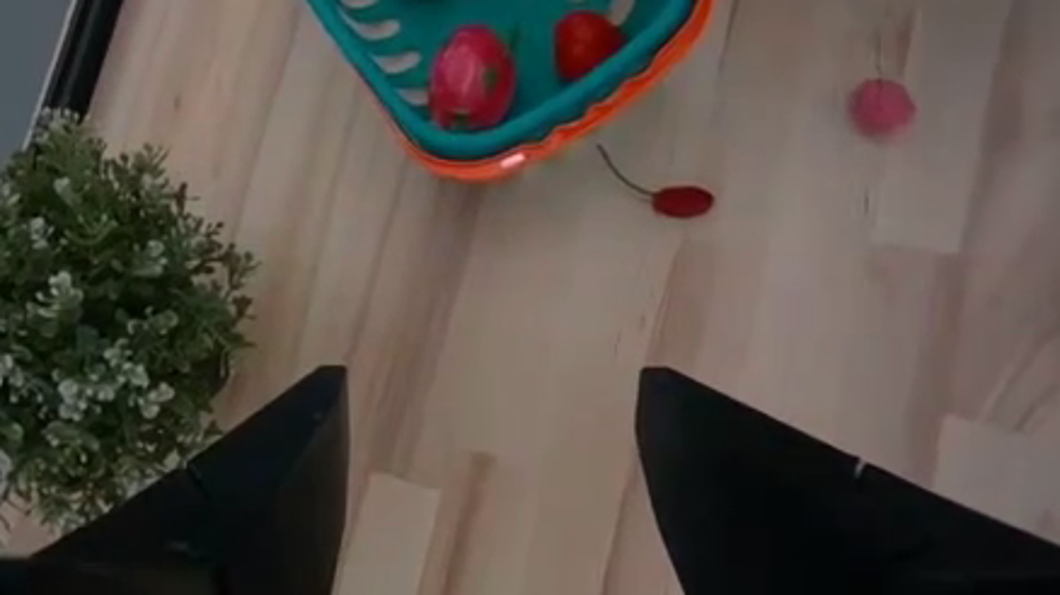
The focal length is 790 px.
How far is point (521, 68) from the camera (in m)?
0.457
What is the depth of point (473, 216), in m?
0.450
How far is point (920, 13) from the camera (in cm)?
42.0
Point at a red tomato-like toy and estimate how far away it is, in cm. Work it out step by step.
Pixel: (589, 37)
Edge pixels: (555, 58), (610, 22)
Size in pixels = √((610 - 555)² + (58 - 22)²) = 66 px
Actual size ≈ 3.4 cm
Depth = focal length · actual size / size in pixels = 790 · 3.4 / 66 = 40.7 cm
